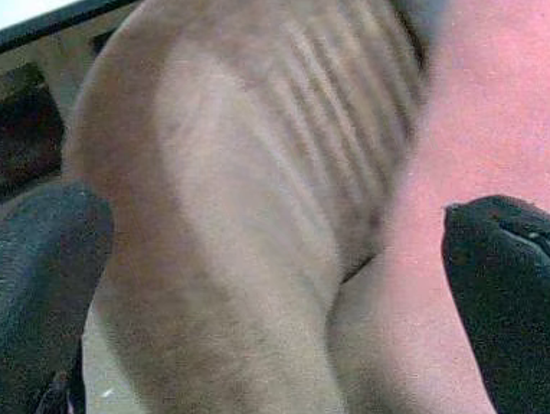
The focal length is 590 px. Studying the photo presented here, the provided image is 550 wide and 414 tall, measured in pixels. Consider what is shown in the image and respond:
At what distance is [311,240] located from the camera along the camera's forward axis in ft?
1.948

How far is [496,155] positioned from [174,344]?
22.9 cm

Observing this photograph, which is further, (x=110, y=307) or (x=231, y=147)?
(x=231, y=147)

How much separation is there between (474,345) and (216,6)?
0.539 metres

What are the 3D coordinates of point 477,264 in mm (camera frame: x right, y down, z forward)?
(31, 9, 93)

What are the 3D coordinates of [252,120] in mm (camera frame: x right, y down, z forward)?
(-21, -82, 553)

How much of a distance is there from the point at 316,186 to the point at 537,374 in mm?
531

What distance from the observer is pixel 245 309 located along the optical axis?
1.373 ft

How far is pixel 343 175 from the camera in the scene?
2.082ft

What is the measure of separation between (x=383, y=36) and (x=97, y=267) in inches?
24.27

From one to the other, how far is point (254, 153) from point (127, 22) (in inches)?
7.67

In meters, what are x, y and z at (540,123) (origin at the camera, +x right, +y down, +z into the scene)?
(0.138, -0.044, 0.316)

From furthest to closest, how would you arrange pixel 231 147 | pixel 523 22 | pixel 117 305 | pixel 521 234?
pixel 231 147 > pixel 117 305 > pixel 523 22 > pixel 521 234

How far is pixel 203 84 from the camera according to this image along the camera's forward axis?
1.729 feet

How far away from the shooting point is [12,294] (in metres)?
0.066

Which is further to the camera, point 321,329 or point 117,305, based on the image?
point 321,329

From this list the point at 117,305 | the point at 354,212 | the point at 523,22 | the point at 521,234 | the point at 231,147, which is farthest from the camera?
the point at 354,212

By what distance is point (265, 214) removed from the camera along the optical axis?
516mm

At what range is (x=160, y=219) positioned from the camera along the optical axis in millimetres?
423

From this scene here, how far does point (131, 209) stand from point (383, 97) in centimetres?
34.7

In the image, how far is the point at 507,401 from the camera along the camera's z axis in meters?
0.088

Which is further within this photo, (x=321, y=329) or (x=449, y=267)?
(x=321, y=329)

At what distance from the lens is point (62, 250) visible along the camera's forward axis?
3.09 inches
